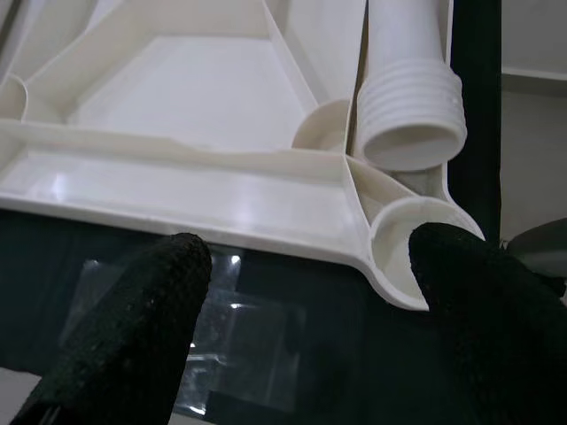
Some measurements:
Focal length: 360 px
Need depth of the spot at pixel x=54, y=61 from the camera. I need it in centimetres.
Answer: 28.4 centimetres, roughly.
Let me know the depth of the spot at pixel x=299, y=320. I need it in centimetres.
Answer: Approximately 21.7 centimetres.
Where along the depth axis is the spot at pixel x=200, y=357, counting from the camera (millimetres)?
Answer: About 224 millimetres from the camera.
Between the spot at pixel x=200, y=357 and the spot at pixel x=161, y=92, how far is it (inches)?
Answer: My estimate is 8.2 inches.
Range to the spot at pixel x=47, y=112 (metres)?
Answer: That's 0.289 metres.
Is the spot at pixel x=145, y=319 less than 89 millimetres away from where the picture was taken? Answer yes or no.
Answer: yes
